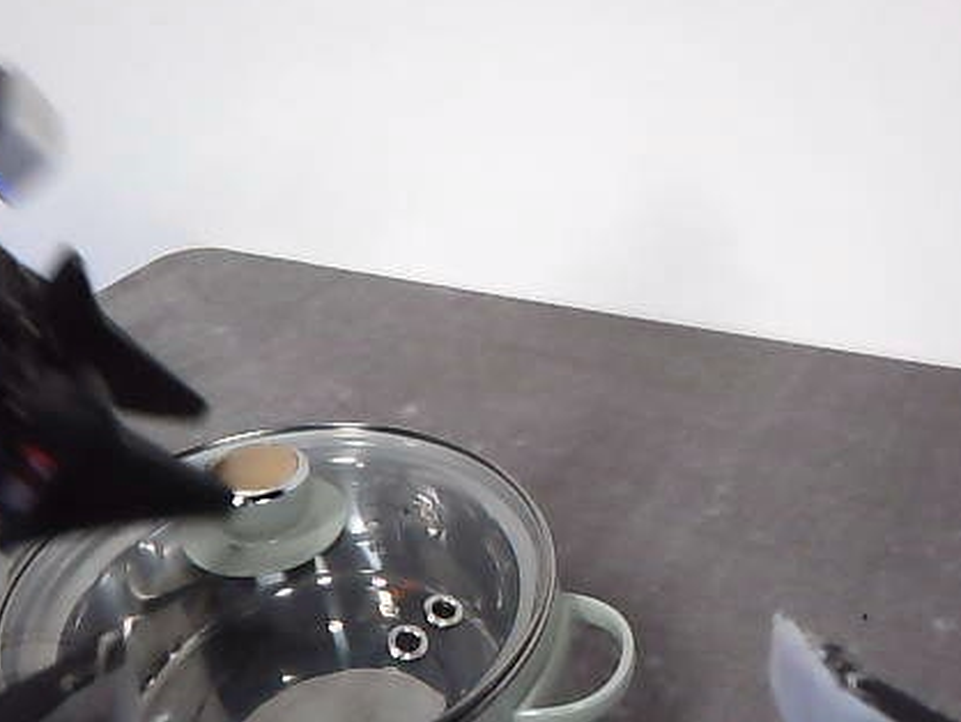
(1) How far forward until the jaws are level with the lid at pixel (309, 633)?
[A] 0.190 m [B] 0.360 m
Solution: B
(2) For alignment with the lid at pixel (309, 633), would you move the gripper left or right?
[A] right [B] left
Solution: B
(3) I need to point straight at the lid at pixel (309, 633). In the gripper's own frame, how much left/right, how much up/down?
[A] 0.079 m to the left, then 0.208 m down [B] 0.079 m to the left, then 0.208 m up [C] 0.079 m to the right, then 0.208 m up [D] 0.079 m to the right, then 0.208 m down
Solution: A
